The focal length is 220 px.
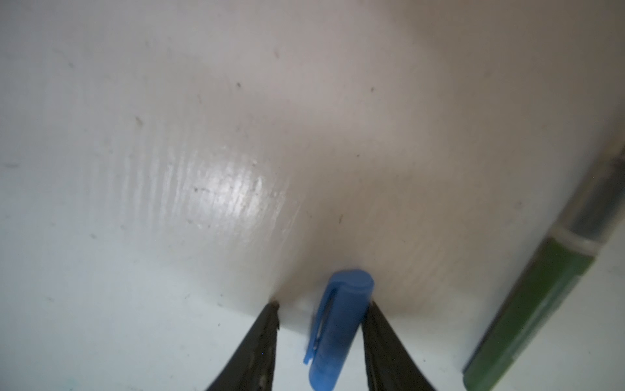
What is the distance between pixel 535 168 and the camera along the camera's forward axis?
75mm

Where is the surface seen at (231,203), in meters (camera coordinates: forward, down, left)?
(0.078, 0.004, 0.032)

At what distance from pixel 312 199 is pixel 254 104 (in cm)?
3.5

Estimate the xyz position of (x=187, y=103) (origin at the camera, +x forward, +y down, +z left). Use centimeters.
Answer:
(6.6, -2.5, 4.0)

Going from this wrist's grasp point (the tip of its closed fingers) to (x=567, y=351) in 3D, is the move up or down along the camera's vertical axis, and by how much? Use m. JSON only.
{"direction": "down", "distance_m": 0.024}

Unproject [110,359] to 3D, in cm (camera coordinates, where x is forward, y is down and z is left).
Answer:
(10.4, 7.5, 10.0)

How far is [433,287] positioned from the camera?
0.092m

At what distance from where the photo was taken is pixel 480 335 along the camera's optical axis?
0.102m

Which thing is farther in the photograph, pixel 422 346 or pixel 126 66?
pixel 422 346

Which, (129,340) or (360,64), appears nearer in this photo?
(360,64)

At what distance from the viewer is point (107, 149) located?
70 mm

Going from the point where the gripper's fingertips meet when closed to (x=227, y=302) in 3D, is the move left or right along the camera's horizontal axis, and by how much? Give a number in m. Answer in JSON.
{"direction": "left", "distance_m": 0.039}

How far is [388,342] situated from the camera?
0.229 feet

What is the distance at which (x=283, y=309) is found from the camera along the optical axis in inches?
3.78

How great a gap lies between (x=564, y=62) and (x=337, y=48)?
0.220ft

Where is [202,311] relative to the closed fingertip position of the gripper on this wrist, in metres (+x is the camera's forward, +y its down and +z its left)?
(0.001, 0.000, 0.051)

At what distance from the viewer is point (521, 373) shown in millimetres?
111

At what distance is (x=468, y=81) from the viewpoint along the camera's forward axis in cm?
6.5

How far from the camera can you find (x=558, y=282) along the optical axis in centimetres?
7.9

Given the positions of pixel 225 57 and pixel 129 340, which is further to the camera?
pixel 129 340

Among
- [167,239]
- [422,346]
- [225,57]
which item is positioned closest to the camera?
[225,57]

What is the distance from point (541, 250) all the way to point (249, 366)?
113 mm

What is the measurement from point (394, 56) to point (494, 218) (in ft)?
0.217

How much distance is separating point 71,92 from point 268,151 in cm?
5.9

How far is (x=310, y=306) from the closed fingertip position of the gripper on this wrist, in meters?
0.004

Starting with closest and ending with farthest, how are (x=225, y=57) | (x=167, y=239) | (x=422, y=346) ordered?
1. (x=225, y=57)
2. (x=167, y=239)
3. (x=422, y=346)

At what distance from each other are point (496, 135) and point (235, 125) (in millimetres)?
84
